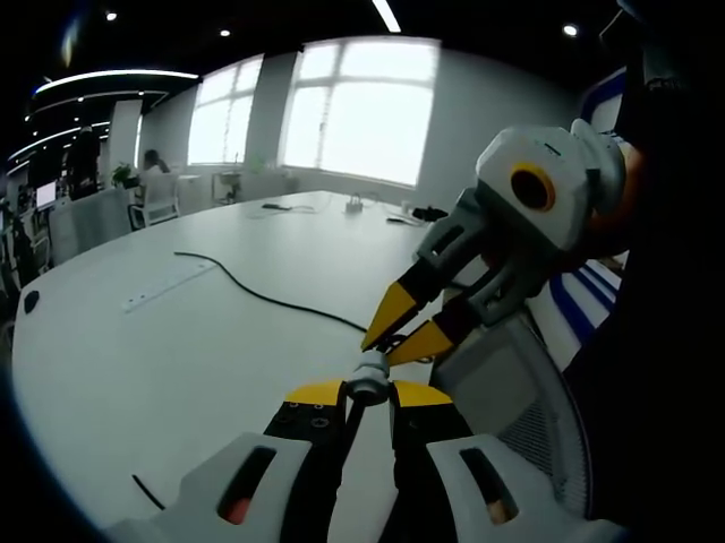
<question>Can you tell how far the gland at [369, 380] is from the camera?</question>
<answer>Its depth is about 105 millimeters.</answer>
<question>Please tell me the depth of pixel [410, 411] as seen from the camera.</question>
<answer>The camera is 79 millimeters from pixel [410, 411].</answer>
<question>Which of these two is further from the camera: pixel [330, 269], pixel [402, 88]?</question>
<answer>Pixel [402, 88], it's more distant.</answer>
